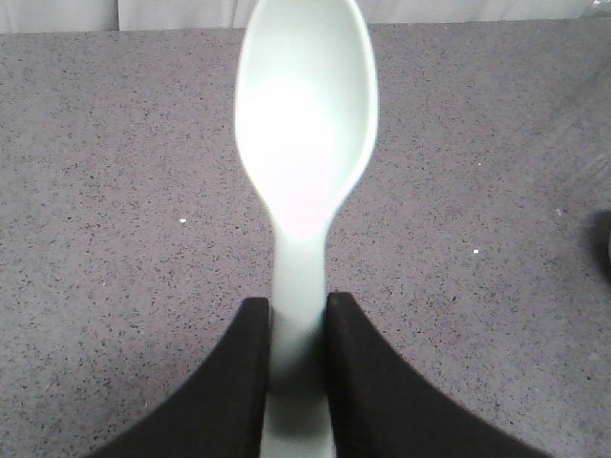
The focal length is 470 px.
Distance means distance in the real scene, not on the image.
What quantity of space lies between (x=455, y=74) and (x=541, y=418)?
43.4 cm

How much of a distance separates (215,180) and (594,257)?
1.352ft

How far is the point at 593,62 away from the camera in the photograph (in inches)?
29.33

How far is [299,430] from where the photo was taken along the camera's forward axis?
0.359 feet

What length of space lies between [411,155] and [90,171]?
341 mm

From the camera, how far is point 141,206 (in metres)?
0.433

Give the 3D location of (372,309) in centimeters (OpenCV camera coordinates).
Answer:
(7.0, 9.0, 42.8)

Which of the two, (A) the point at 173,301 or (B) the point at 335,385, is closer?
(B) the point at 335,385

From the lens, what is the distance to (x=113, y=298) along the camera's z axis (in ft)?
1.251

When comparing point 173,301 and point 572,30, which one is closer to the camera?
point 173,301

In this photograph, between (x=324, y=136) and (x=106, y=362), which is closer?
(x=324, y=136)

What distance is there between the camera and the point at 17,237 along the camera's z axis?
1.283 feet

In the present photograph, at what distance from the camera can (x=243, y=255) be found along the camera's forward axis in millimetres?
429

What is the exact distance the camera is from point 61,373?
34.2 centimetres

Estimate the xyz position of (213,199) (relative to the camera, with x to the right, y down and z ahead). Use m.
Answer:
(-0.078, -0.009, 0.454)

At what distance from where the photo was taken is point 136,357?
361mm

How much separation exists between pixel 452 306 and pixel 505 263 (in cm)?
8.6
